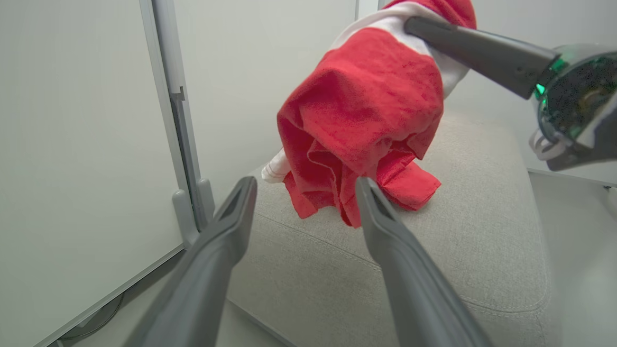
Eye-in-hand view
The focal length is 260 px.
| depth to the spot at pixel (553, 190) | 1084 mm |
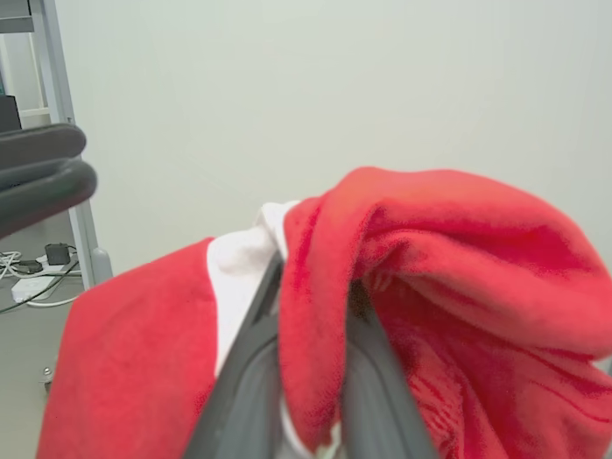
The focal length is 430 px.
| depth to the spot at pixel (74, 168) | 134 mm |
